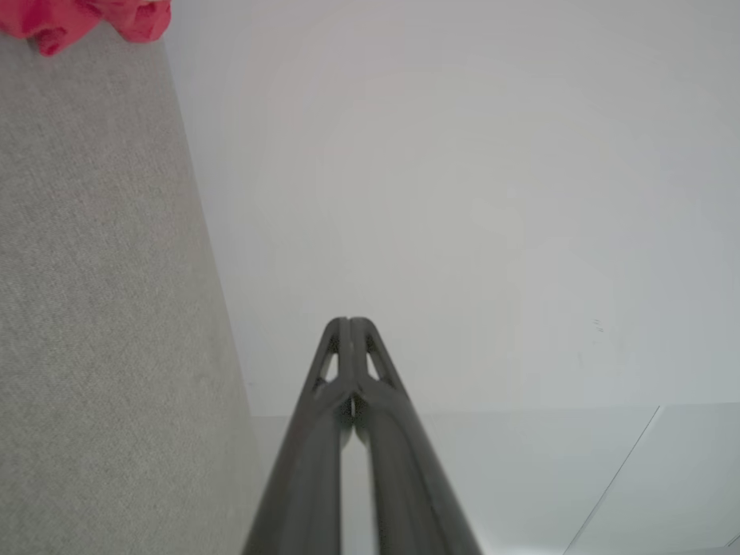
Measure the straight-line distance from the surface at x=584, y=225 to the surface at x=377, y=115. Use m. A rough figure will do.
0.32m
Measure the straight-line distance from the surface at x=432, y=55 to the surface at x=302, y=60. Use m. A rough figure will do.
0.15m
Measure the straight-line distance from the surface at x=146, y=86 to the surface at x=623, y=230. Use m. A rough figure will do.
0.59m
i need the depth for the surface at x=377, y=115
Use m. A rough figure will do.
0.50m
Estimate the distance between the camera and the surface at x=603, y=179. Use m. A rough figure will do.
0.51m
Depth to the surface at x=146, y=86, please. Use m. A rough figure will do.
0.27m
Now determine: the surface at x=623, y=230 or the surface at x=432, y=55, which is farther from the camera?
the surface at x=623, y=230
